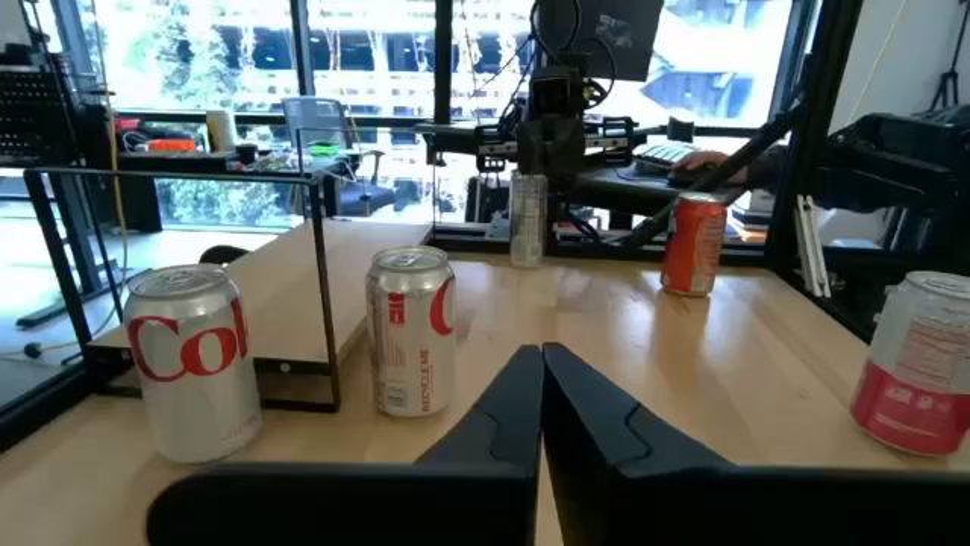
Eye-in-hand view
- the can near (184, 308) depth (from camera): 0.281 m.
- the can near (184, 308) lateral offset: Left: 0.187 m.
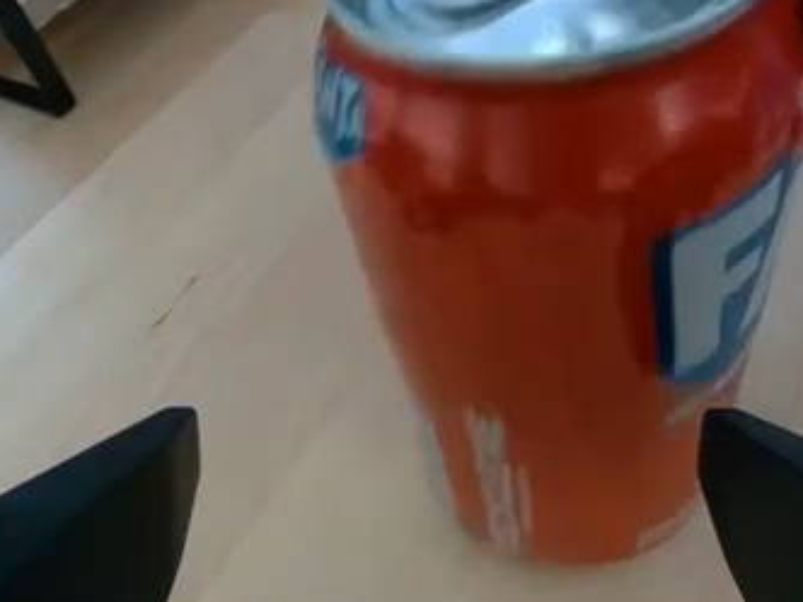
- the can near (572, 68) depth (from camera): 0.082 m.
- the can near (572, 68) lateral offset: Right: 0.011 m.
